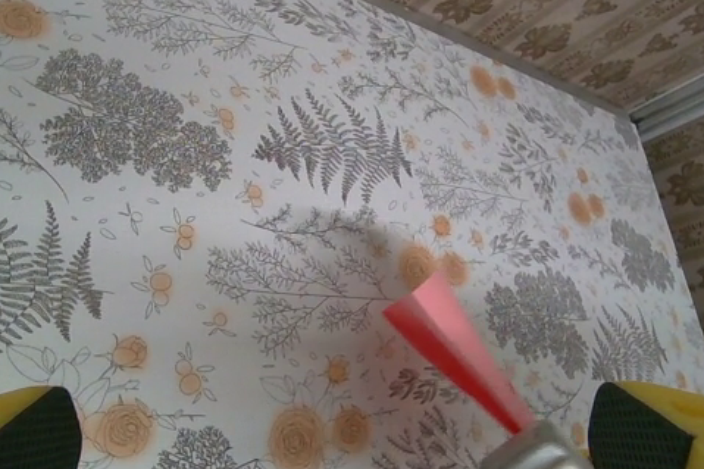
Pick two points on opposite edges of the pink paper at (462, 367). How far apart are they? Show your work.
Physical size ≈ 8.6 cm
Edges: (413, 293), (496, 419)
Apparent size = √((496 - 413)² + (419 - 293)²) = 151 px
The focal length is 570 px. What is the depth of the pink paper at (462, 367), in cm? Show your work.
Depth = focal length · physical size / apparent size = 570 · 8.6 / 151 = 32.5 cm
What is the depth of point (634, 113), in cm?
86.7
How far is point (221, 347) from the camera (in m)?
0.346
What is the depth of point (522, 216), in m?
0.577
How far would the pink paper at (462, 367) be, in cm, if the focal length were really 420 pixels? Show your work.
Depth = focal length · physical size / apparent size = 420 · 8.6 / 151 = 23.9 cm
